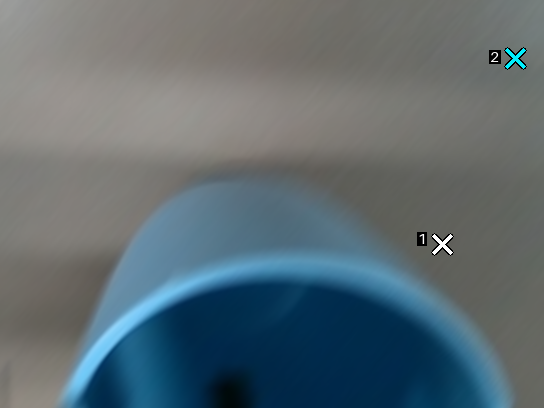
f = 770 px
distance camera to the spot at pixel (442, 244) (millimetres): 244
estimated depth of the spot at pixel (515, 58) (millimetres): 230
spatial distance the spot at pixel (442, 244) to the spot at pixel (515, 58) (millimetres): 58
